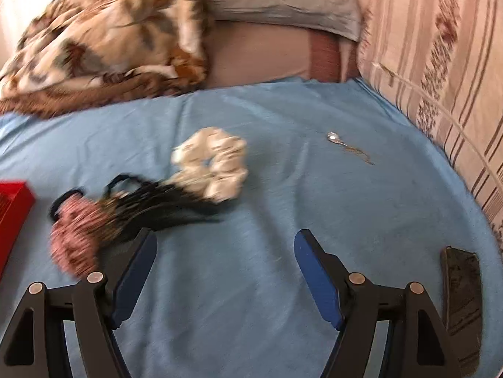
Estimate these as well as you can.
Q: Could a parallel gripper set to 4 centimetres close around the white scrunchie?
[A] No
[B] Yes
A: [A]
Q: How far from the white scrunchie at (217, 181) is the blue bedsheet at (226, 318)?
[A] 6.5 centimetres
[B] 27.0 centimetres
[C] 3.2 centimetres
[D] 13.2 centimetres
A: [D]
